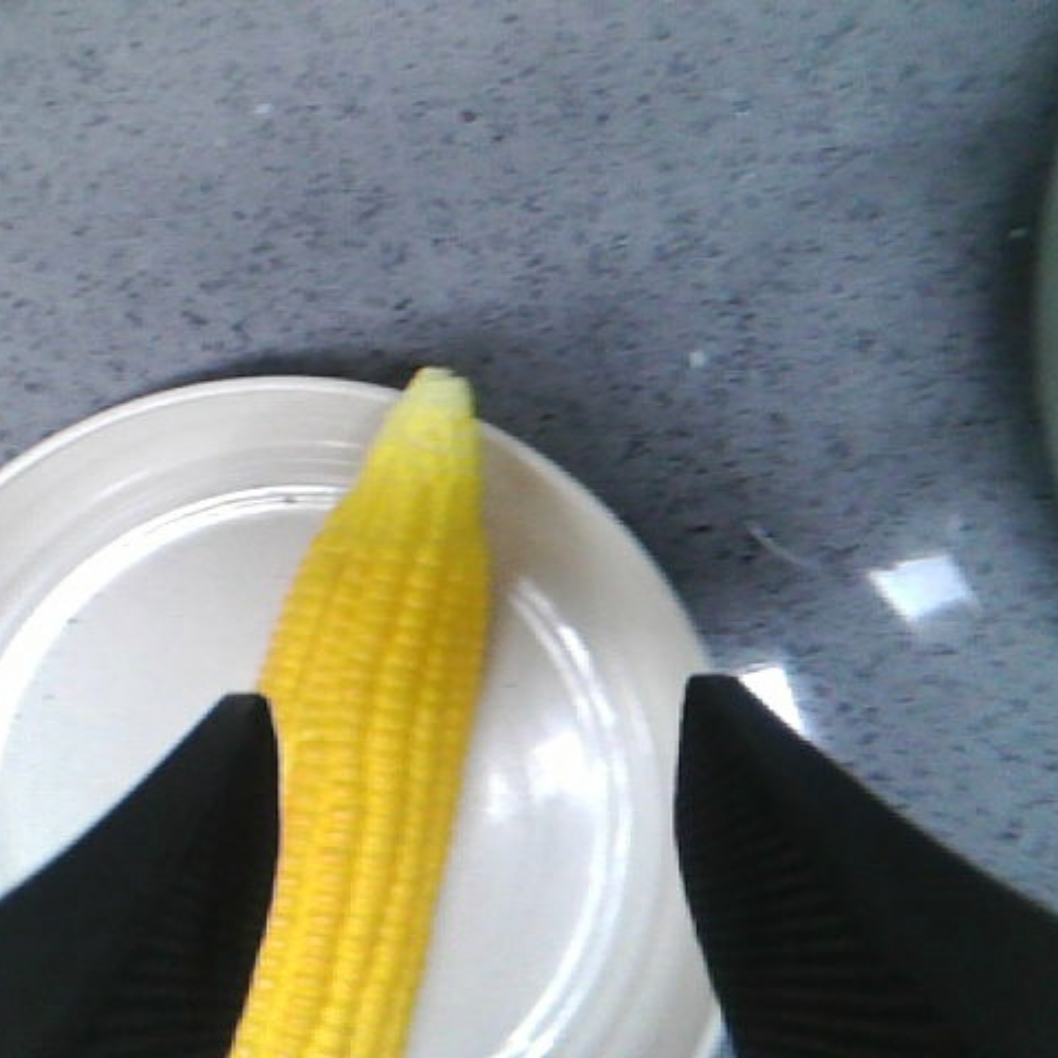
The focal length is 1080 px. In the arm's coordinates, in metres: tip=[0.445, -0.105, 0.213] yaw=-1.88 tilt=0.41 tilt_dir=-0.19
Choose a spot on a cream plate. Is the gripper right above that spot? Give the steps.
Cream plate: pixel (95, 594)
Where the gripper would land: (487, 647)
Error right in the image ≈ -0.090 m
Error up in the image ≈ 0.008 m
Image right, in the arm's axes = (cos(yaw), sin(yaw)) = (cos(-1.88), sin(-1.88)) = (-0.304, -0.953)
Image up, in the arm's axes = (-sin(yaw), cos(yaw)) = (0.953, -0.304)
Move = error right × image right + error up × image up = -0.090 × (-0.304, -0.953) + 0.008 × (0.953, -0.304) = (0.035, 0.083) m
New position = tip + move = (0.445, -0.105) + (0.035, 0.083) = (0.480, -0.022) m
Distance to move = √(0.035² + 0.083²) = 0.090 m
Lined up (within 0.02 m)? 0.090 ≥ 0.02, so no
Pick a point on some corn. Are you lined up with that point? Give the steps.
Corn: pixel (371, 682)
Where the gripper would land: (487, 647)
Error right in the image ≈ -0.022 m
Error up in the image ≈ -0.005 m
Image right, in the arm's axes = (cos(yaw), sin(yaw)) = (cos(-1.88), sin(-1.88)) = (-0.304, -0.953)
Image up, in the arm's axes = (-sin(yaw), cos(yaw)) = (0.953, -0.304)
Move = error right × image right + error up × image up = -0.022 × (-0.304, -0.953) + (-0.005) × (0.953, -0.304) = (0.002, 0.022) m
New position = tip + move = (0.445, -0.105) + (0.002, 0.022) = (0.447, -0.083) m
Distance to move = √(0.002² + 0.022²) = 0.022 m
Lined up (within 0.02 m)? 0.022 ≥ 0.02, so no
